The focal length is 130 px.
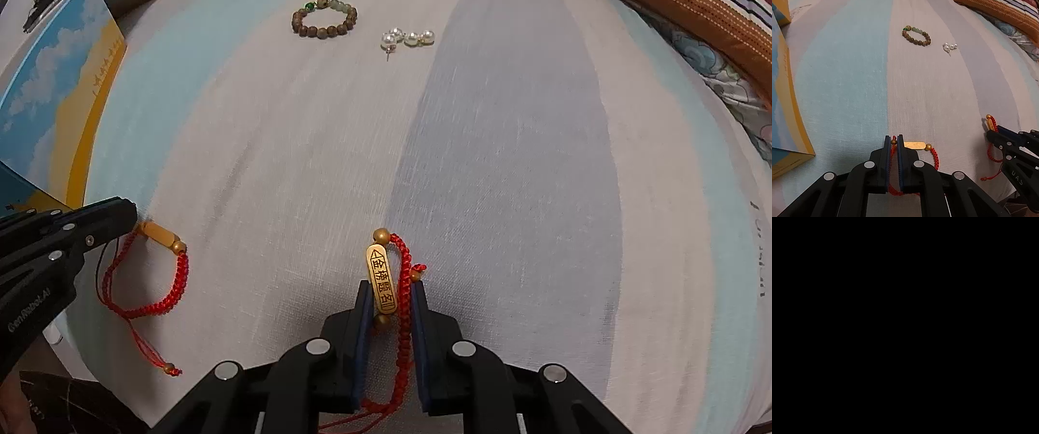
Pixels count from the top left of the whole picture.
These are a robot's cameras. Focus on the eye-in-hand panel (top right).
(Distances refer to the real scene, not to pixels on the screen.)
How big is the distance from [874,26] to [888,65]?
119 millimetres

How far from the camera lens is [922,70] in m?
0.190

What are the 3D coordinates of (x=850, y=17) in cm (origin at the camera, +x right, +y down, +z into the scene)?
(-12.5, -21.8, 23.1)

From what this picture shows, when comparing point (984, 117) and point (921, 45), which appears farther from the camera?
point (921, 45)

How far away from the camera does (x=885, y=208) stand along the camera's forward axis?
0.359 feet

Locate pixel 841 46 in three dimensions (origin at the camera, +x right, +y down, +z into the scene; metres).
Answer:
(-0.106, -0.105, 0.180)

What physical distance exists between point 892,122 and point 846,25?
0.229 m

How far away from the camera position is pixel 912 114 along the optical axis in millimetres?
159

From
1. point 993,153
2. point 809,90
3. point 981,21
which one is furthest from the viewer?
point 981,21

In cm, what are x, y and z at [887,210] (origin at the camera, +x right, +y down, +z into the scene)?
(-1.6, 11.3, 10.9)

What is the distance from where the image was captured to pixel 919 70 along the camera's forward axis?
0.620ft

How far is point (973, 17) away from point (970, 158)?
65.3cm

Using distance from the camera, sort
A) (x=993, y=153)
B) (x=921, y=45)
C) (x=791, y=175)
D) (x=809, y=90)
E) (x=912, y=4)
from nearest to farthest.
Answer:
1. (x=791, y=175)
2. (x=809, y=90)
3. (x=993, y=153)
4. (x=921, y=45)
5. (x=912, y=4)

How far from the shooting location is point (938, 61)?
0.681 feet

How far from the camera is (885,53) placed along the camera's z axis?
190mm

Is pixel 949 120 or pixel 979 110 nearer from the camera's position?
pixel 949 120

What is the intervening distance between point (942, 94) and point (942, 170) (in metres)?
0.105

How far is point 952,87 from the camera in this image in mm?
191

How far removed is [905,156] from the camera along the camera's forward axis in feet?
0.293

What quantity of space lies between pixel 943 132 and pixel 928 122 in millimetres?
24

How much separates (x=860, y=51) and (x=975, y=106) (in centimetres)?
20.5

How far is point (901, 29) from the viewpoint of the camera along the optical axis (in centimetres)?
23.0

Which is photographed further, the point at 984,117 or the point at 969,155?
the point at 984,117
